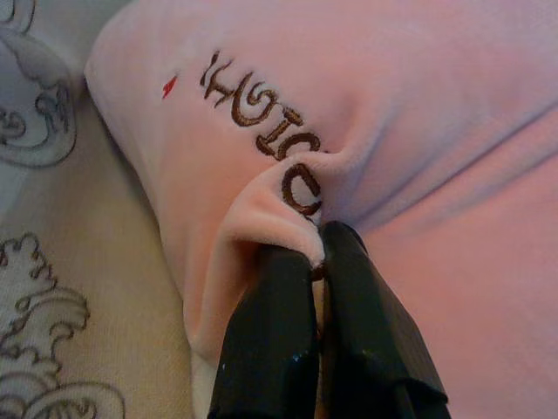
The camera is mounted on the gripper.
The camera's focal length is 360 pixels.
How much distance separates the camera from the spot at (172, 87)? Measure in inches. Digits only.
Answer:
5.3
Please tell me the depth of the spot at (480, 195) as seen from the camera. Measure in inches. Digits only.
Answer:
4.0
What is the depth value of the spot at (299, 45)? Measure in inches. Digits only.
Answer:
4.4
